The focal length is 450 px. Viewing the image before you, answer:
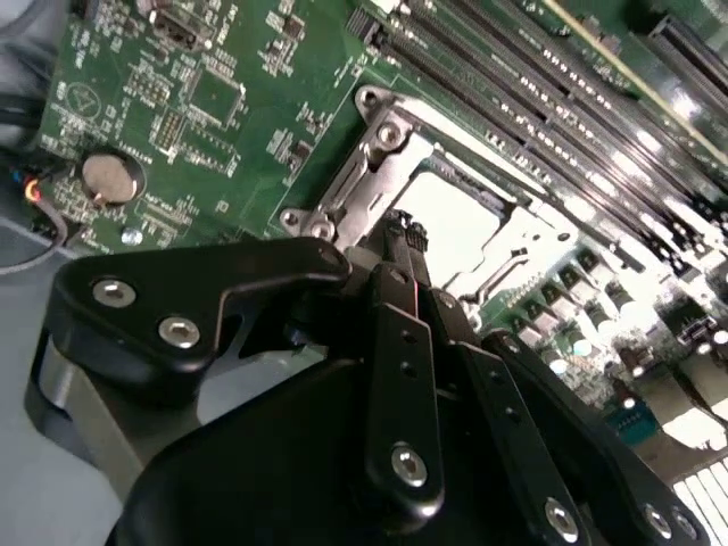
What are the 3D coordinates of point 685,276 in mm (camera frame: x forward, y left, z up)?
(166, -120, -2)

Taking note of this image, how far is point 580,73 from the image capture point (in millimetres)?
145

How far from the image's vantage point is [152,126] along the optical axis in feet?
0.536

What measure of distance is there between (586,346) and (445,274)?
0.076 m

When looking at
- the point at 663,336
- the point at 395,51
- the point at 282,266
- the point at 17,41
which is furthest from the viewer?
the point at 663,336

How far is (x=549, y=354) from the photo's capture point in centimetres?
21.1

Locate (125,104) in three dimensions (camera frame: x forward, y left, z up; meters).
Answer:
(0.159, 0.085, 0.060)

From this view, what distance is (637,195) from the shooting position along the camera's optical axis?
166 millimetres

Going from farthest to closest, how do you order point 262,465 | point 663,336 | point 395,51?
point 663,336, point 395,51, point 262,465

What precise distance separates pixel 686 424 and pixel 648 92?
0.143 meters

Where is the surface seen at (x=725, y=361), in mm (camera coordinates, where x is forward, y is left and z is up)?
(197, -161, -40)

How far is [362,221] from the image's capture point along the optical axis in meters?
0.172

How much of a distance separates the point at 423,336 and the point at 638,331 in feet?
0.515

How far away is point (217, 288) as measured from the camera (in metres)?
0.085

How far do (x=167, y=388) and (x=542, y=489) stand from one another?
60 mm

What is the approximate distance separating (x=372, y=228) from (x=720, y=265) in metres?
0.143

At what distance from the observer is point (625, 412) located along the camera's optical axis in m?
0.230

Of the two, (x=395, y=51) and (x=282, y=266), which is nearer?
(x=282, y=266)

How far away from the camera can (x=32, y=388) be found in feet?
0.261

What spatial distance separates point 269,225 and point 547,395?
0.404ft

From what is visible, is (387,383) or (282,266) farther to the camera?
(282,266)

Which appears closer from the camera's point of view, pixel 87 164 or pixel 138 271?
pixel 138 271

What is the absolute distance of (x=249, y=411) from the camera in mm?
69
